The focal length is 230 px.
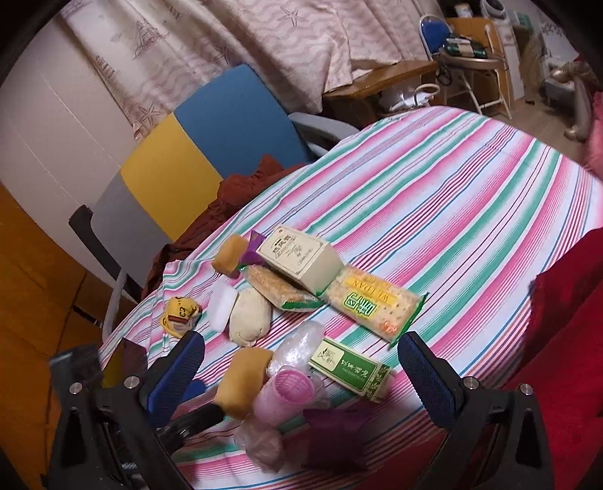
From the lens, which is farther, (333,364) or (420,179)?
(420,179)

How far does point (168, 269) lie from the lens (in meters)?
0.507

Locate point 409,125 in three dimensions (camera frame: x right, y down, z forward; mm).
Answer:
(230, -291, 386)

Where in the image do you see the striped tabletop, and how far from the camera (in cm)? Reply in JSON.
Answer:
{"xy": [471, 196], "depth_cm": 23.4}

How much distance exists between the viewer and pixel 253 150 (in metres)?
0.860

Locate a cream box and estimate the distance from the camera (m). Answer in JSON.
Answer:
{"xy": [301, 257], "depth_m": 0.251}

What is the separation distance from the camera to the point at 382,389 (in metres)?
0.149

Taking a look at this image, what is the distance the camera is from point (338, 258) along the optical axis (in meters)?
0.259

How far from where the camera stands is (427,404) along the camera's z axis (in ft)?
0.233

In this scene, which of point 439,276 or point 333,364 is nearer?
point 333,364

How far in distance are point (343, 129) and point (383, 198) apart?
1.177 feet

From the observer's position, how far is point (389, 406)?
0.159 meters

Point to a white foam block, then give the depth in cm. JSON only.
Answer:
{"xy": [219, 308], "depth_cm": 27.2}

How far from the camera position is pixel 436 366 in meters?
0.074

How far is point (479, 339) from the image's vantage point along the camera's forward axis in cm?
15.0

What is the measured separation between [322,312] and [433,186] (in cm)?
23.0

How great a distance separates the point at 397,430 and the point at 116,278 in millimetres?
1517

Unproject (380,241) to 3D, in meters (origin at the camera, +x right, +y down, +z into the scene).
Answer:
(0.097, -0.028, 0.271)

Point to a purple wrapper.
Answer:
[252,257]

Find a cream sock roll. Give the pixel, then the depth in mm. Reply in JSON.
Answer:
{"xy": [251, 318], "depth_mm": 257}

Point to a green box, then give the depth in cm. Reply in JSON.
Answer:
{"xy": [350, 370], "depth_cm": 17.0}

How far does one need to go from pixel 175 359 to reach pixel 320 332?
159mm

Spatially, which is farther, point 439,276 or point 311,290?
point 311,290
